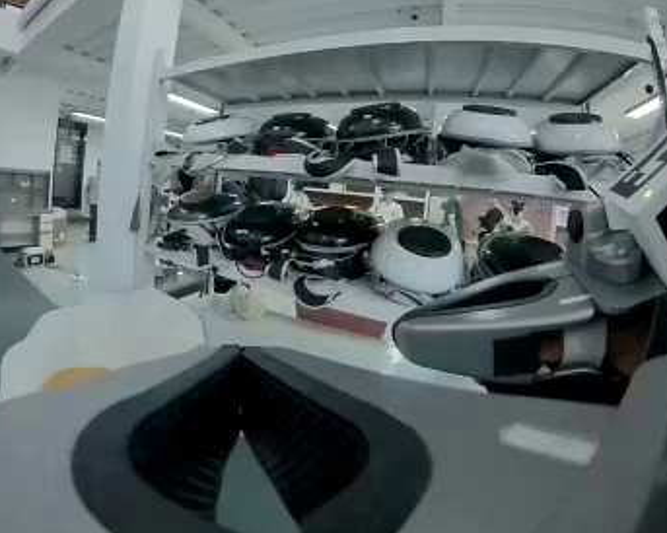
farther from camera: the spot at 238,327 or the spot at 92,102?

the spot at 92,102

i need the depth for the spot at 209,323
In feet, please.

~4.5 ft

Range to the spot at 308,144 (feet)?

~3.0 ft

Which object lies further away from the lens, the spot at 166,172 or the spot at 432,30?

the spot at 166,172

